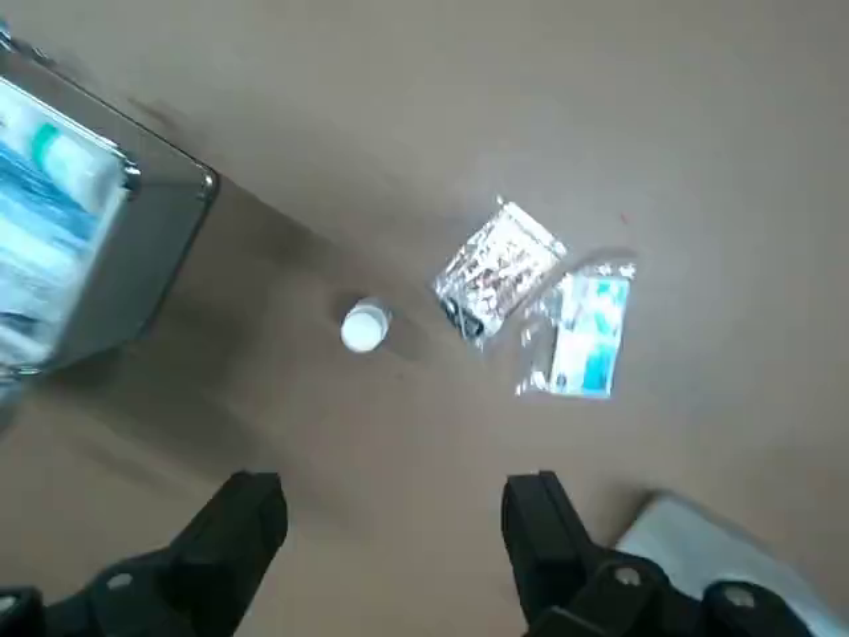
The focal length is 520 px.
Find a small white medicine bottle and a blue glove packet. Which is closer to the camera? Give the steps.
Small white medicine bottle: pixel (365, 327), depth ≈ 40.3 cm
Blue glove packet: pixel (581, 335), depth ≈ 45.5 cm
Depths: 40.3 < 45.5
Answer: small white medicine bottle
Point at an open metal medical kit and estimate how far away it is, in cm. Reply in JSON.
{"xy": [66, 226], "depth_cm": 32.8}
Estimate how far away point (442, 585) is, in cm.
51.2
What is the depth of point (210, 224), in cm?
44.5
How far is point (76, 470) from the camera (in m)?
0.497
